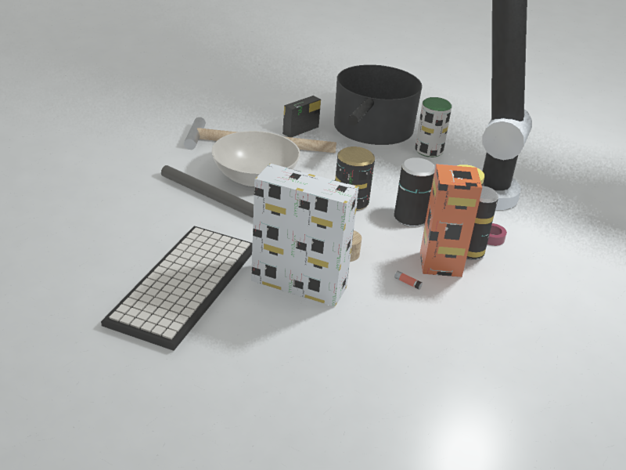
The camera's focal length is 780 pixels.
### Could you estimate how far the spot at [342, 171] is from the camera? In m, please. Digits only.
1.52

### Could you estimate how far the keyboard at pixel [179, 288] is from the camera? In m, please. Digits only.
1.30

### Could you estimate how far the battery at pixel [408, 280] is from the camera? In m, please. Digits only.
1.37

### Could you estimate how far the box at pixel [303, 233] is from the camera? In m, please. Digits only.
1.26

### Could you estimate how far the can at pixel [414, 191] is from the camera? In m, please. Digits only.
1.48

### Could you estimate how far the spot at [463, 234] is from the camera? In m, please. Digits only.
1.36

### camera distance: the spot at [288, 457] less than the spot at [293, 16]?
Yes.

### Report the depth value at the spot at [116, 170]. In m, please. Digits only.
1.63

